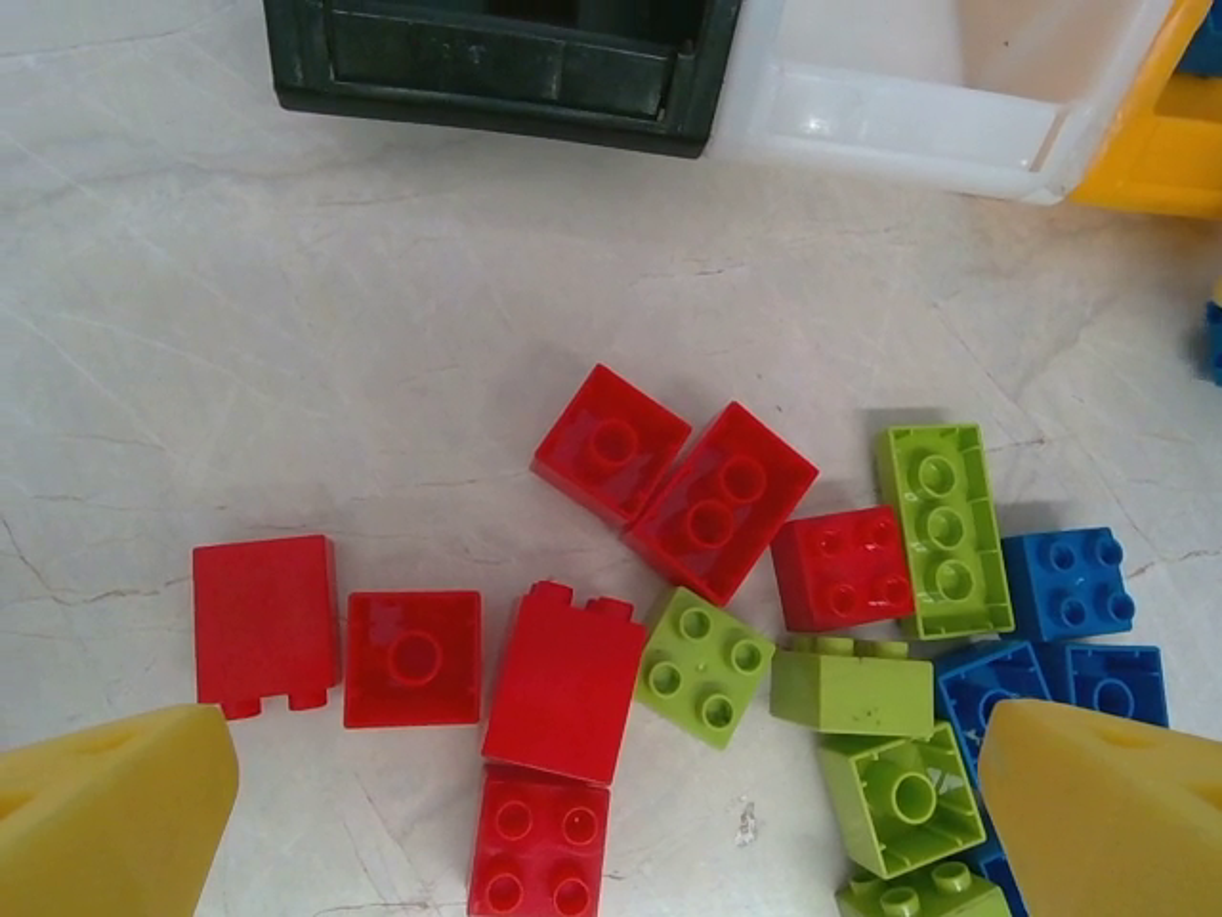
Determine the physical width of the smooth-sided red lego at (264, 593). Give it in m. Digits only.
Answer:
0.033
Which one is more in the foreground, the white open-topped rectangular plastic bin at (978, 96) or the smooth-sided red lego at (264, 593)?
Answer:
smooth-sided red lego
